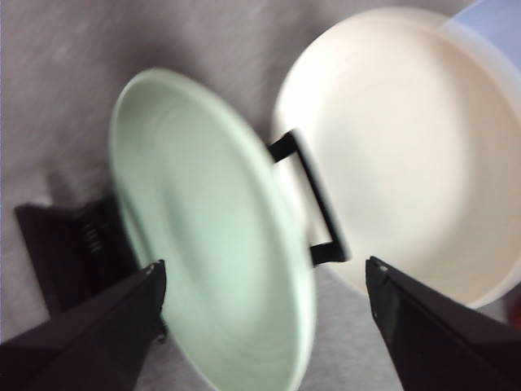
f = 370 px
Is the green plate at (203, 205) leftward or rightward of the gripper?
Left for the green plate at (203, 205).
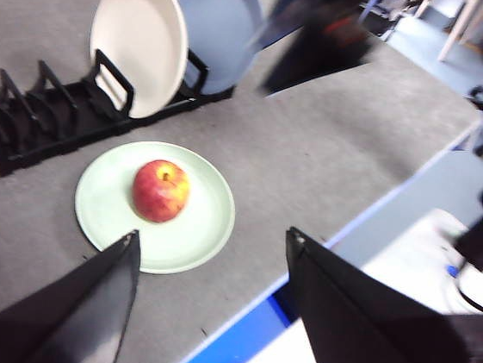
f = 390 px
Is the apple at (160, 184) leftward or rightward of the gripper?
Left for the apple at (160, 184).
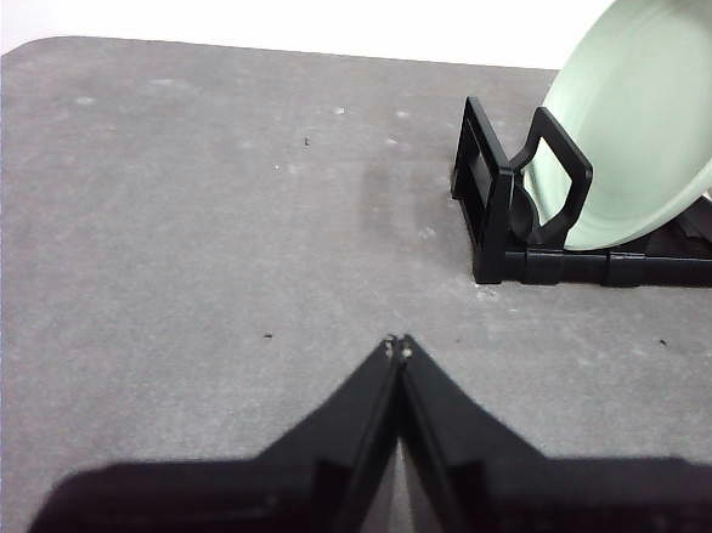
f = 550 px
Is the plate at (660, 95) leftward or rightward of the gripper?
Right for the plate at (660, 95).
